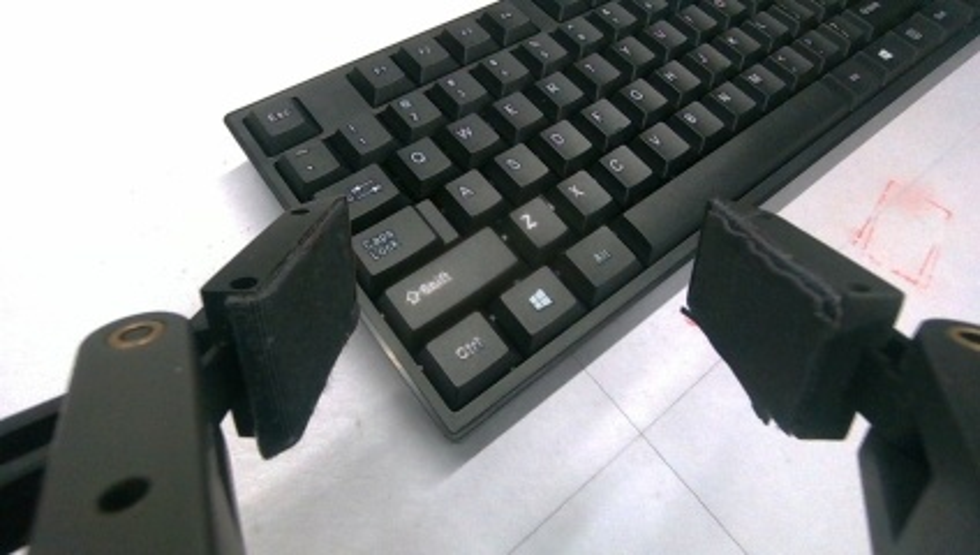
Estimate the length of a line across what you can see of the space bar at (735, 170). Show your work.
Actual size ≈ 1.6 cm
Endpoints: (720, 149), (748, 189)
Size in pixels = √((748 - 720)² + (189 - 149)²) = 49 px
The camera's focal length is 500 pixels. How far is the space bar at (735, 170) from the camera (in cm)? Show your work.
Distance = focal length · actual size / size in pixels = 500 · 1.6 / 49 = 16.3 cm
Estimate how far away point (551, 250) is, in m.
0.15
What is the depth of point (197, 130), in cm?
17.9
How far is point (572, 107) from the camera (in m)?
0.17
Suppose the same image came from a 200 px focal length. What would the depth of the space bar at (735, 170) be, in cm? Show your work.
Distance = focal length · actual size / size in pixels = 200 · 1.6 / 49 = 6.5 cm
